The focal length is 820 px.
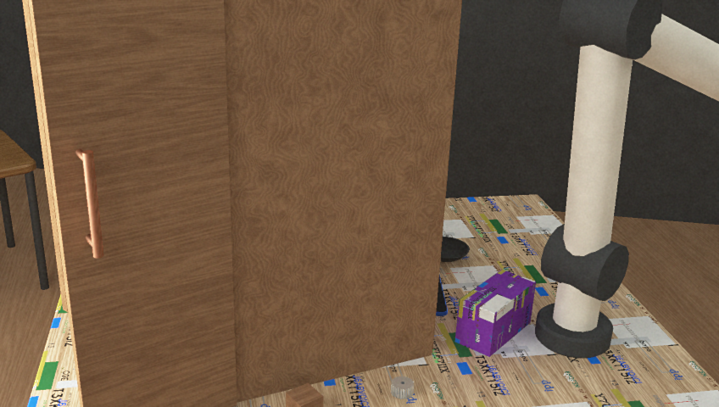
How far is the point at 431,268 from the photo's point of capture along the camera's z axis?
1194 mm

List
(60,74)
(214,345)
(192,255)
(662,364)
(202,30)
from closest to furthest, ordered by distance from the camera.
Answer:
(60,74), (202,30), (192,255), (214,345), (662,364)

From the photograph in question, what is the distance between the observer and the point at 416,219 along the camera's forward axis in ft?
3.76

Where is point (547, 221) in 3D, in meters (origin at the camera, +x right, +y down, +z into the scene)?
(0.398, 0.039, 1.728)

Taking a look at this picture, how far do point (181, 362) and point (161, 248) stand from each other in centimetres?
17.0

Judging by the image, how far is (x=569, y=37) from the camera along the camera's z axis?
1.09 m

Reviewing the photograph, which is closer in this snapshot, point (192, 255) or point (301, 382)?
point (192, 255)

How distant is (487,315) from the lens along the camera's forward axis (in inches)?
48.78

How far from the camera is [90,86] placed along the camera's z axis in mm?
853

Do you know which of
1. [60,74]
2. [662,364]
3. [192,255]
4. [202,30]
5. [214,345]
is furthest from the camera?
[662,364]

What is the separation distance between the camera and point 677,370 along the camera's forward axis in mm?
1247

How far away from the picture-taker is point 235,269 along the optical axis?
1055 millimetres

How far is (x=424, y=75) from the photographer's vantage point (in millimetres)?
1063

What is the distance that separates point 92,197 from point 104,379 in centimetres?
25.6

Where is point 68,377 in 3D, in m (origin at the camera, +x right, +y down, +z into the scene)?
(-0.420, 0.251, 1.177)

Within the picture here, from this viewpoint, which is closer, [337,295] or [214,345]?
[214,345]

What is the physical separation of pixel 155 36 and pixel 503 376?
0.70 metres

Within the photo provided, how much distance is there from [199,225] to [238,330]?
0.18 meters

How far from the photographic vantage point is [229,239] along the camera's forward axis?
1023 millimetres

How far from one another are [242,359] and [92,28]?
49.5 cm

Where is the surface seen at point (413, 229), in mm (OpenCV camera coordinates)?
(76, 36, 1152)

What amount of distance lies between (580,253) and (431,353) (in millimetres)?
272

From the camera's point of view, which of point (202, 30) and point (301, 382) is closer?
point (202, 30)
